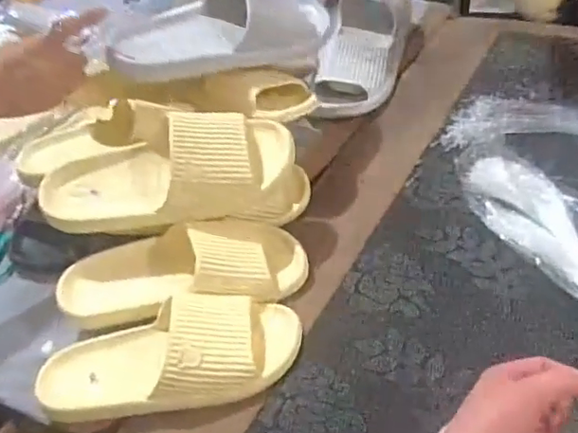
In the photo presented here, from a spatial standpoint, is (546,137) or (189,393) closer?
(189,393)

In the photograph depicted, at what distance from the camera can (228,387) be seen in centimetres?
53.8

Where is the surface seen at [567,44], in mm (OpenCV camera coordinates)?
(444, -276, 890)

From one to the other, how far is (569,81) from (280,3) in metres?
0.43

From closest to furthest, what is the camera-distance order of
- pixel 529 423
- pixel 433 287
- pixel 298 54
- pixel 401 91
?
pixel 529 423, pixel 433 287, pixel 298 54, pixel 401 91

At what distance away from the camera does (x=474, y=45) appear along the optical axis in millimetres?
1037

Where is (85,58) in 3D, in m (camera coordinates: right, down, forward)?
(-0.216, -0.170, 0.664)

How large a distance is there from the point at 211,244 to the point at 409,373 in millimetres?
236

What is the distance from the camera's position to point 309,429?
50.7cm

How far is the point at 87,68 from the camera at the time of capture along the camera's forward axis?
0.67 m

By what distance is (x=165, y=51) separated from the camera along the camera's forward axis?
0.71 meters

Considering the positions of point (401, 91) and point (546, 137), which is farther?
point (401, 91)

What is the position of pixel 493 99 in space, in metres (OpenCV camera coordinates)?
(0.293, -0.169, 0.809)

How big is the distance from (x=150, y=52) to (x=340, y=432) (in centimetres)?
47.6

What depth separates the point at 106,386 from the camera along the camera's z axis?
0.58 meters

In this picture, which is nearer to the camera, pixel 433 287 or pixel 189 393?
pixel 189 393

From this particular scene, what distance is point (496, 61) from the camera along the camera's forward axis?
90.9 cm

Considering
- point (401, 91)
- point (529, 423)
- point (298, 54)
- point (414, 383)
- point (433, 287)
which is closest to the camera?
point (529, 423)

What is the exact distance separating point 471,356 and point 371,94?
491mm

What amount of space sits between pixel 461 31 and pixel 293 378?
0.77 m

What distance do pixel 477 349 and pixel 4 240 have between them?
0.61m

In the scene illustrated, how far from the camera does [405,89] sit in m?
0.91

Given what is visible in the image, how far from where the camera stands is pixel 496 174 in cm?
66.4
